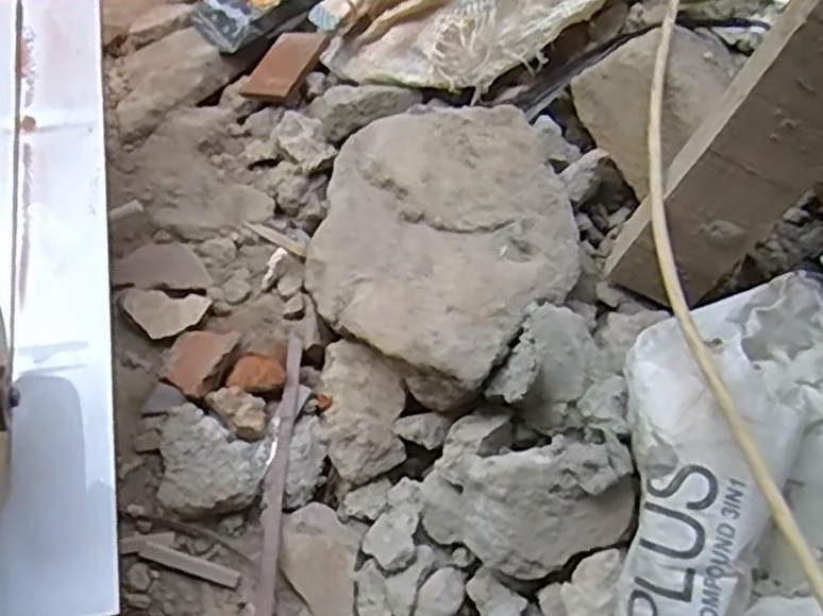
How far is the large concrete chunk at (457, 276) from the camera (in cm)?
50.8
